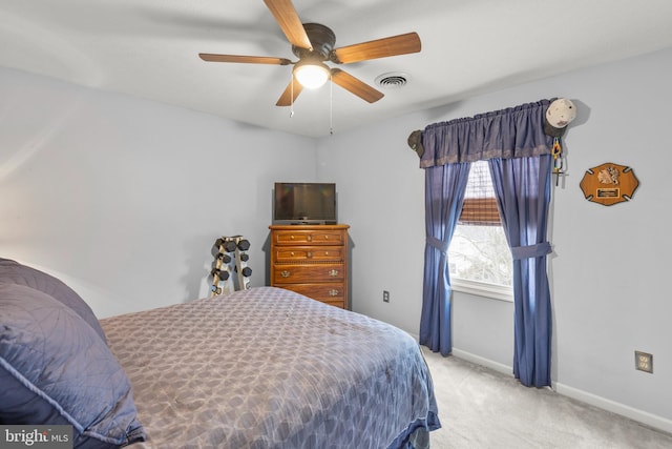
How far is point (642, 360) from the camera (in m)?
2.025
